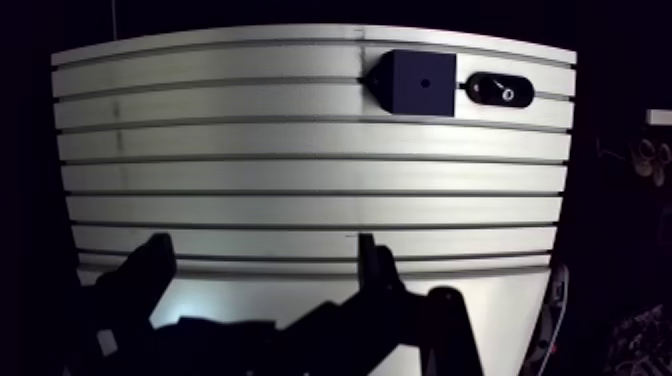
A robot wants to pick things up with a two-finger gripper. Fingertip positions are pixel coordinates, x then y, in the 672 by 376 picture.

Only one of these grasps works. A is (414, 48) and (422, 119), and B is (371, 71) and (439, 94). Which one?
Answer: A

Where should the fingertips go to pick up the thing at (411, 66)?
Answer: [[410, 120], [412, 46]]

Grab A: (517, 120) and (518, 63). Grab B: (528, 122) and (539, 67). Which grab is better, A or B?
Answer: A

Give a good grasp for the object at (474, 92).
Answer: [[506, 114], [508, 67]]

